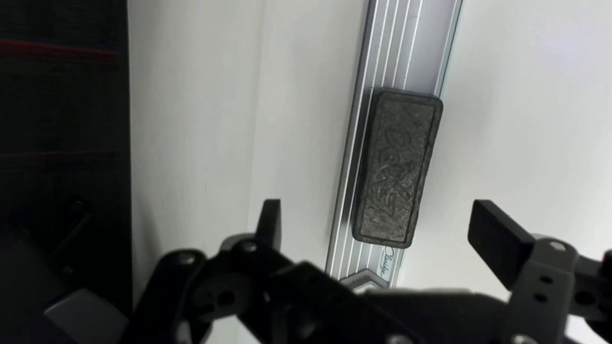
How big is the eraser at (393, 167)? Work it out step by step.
True size ≈ 12.8 cm
Endpoints: (377, 244), (410, 92)
Size in the image = √((410 - 377)² + (244 - 92)²) = 156 px
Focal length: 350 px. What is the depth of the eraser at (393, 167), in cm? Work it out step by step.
Distance = focal length · true size / size in the image = 350 · 12.8 / 156 = 28.7 cm
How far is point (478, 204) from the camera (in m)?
0.152
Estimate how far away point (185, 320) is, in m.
0.084
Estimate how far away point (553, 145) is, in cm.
25.0
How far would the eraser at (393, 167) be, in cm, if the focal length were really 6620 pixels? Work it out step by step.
Distance = focal length · true size / size in the image = 6620 · 12.8 / 156 = 543.2 cm
